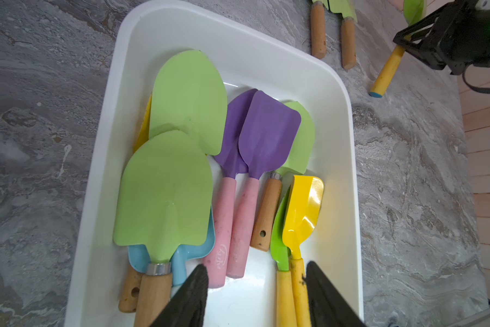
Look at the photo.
From where this photo was taken, how far away is the white storage box located at x=254, y=36? Reply in plain English. -> About 18.5 cm.
Aligning with the white storage box located at x=254, y=36. Lateral correction? Vertical correction? Reply in plain English. -> Move 0.2 cm to the left and 11.5 cm up to align with the white storage box located at x=254, y=36.
